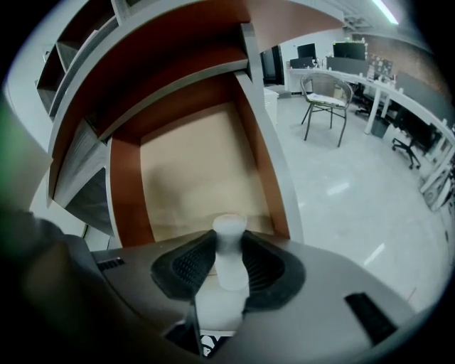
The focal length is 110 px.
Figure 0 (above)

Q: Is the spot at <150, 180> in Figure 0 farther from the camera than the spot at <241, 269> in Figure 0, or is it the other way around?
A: The spot at <150, 180> in Figure 0
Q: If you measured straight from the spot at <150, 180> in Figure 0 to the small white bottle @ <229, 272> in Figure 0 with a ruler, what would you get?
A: 16.1 cm
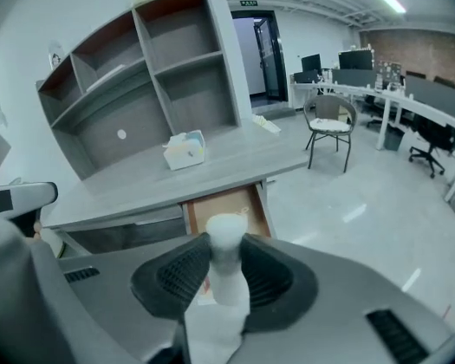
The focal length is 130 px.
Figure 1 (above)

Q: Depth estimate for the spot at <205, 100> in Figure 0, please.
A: 11.5 cm
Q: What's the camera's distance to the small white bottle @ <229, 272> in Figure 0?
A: 10.1 cm
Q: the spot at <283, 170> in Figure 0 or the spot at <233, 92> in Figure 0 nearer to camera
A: The spot at <283, 170> in Figure 0
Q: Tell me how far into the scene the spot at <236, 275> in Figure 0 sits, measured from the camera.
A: 10.1 cm
